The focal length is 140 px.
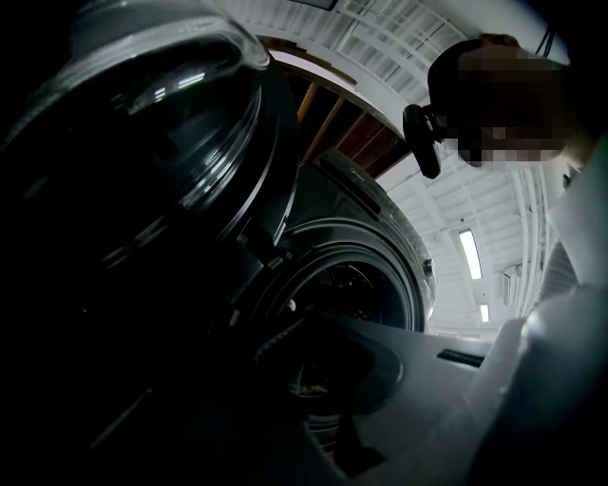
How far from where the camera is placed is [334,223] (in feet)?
0.86

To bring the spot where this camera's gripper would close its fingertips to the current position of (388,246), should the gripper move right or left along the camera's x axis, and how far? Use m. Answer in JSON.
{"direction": "right", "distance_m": 0.179}

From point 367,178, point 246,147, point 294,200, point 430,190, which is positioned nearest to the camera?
point 246,147

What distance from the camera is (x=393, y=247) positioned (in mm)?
316

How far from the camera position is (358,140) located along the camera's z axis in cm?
140.7

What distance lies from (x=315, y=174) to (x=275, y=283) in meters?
0.23

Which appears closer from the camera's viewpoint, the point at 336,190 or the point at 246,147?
the point at 246,147

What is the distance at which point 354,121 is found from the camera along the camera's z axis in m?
1.15

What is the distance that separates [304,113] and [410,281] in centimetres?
166.3

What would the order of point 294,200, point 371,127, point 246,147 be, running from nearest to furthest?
1. point 246,147
2. point 294,200
3. point 371,127

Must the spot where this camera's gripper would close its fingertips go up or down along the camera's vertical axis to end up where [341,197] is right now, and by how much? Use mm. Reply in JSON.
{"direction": "up", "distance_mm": 144}

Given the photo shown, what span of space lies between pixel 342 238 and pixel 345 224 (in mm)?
31

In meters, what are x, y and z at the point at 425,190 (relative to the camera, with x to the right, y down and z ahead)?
(1.576, -0.685, 1.558)

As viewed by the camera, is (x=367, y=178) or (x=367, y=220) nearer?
(x=367, y=220)

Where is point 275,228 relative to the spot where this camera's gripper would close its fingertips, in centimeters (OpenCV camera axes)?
(-4.3, -6.7, 4.3)

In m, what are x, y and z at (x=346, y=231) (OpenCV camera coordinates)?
(0.073, -0.019, 0.269)

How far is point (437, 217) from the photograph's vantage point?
1.71 meters

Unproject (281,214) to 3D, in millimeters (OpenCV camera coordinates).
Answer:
(-30, -30, 157)

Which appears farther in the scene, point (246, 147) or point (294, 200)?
point (294, 200)

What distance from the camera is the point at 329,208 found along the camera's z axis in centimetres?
26.8

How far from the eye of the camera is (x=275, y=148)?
0.14 m

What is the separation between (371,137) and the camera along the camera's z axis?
4.279 ft

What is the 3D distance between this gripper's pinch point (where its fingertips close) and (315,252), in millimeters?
129

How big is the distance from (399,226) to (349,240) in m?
0.19

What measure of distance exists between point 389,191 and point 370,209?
6.530ft

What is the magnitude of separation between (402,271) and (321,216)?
0.25 metres

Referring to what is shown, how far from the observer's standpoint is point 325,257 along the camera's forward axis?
0.24 metres
